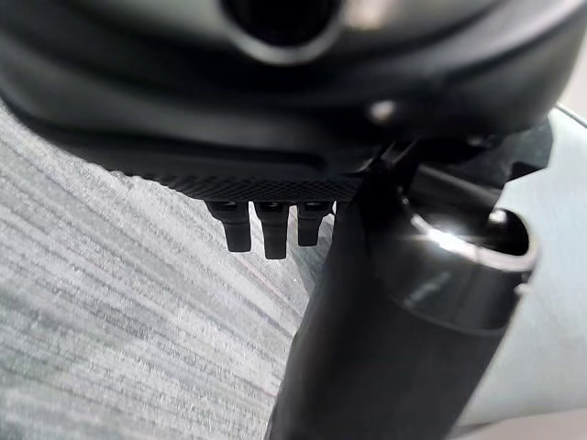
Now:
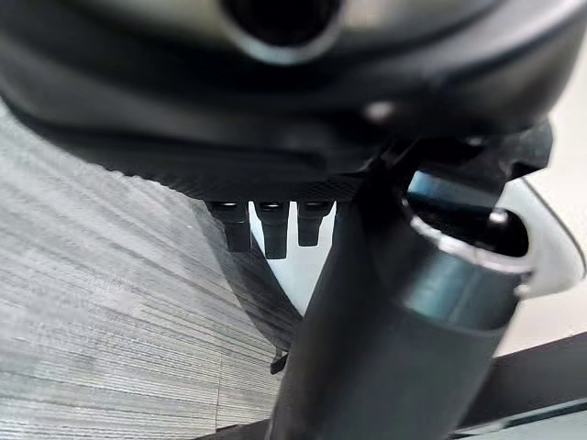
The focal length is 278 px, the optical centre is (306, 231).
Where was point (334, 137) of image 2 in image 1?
on the gripper
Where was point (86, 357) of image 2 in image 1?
out of view
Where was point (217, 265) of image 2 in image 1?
hidden
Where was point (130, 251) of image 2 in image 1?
[257, 308]
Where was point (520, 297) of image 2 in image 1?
on the gripper
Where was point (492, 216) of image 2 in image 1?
on the gripper
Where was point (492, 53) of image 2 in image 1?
on the gripper
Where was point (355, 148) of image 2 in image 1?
on the gripper
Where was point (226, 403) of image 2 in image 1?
out of view
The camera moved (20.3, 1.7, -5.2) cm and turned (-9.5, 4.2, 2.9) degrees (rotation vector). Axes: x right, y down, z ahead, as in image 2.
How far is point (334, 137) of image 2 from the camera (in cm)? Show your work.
In image 1: it moves with the camera, so can't triangulate
Depth by eye ≈ 5.4 cm
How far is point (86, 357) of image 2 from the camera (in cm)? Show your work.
In image 1: out of view, so can't triangulate
Depth by eye ≈ 36.0 cm
